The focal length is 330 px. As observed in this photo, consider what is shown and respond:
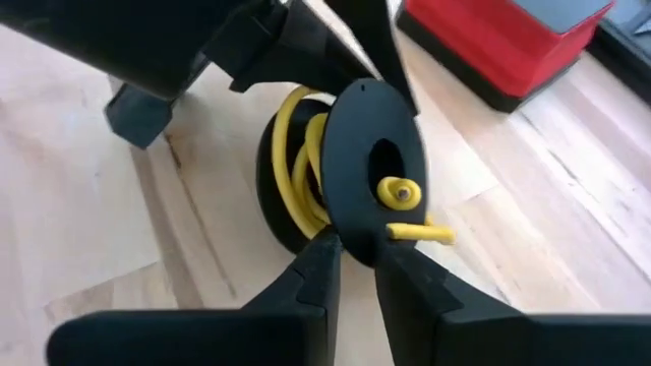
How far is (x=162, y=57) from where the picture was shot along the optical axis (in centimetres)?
7.4

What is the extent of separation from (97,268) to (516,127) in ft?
0.80

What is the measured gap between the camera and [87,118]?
16.0cm

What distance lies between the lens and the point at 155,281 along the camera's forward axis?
0.13 meters

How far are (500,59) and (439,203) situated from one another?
107mm

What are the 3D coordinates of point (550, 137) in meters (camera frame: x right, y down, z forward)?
(0.150, -0.031, 0.219)

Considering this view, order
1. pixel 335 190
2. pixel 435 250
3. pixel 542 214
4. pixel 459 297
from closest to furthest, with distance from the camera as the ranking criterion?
pixel 459 297 < pixel 335 190 < pixel 435 250 < pixel 542 214

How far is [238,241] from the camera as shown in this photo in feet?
0.47

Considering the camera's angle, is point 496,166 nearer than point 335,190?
No

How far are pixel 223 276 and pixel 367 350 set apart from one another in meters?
0.07

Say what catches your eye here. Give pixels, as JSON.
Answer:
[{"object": "black spool", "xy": [371, 174]}, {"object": "yellow cord", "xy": [295, 167]}]

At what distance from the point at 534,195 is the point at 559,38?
0.09m

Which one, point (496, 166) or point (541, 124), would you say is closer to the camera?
point (496, 166)

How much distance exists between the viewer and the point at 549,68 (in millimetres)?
216

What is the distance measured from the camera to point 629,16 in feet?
0.95

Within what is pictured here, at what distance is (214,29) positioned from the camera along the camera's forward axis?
0.238ft

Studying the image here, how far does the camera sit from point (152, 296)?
0.13 meters

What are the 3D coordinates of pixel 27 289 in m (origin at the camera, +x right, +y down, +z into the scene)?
(-0.111, 0.039, 0.120)
